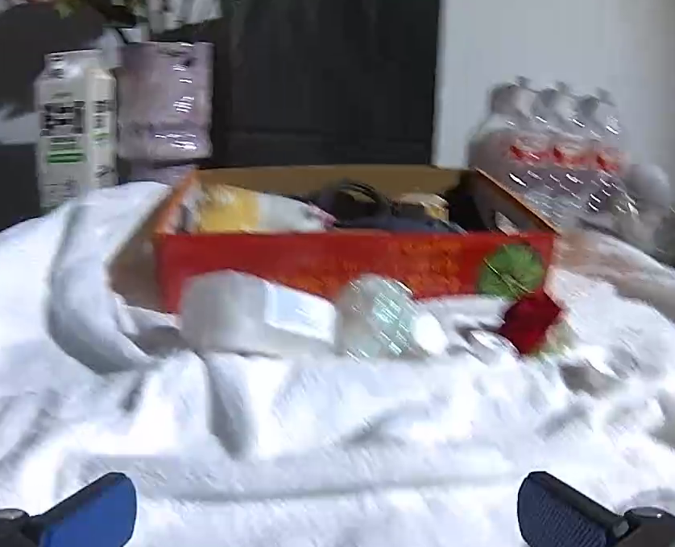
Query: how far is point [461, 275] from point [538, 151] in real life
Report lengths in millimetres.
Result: 391 mm
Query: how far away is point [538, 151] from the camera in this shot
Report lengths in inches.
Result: 30.9 in
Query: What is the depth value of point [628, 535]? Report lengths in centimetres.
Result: 8.8 cm
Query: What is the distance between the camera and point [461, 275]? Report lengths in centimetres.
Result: 48.0 cm
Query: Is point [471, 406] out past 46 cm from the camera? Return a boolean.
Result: False
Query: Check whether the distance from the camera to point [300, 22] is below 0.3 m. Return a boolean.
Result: False
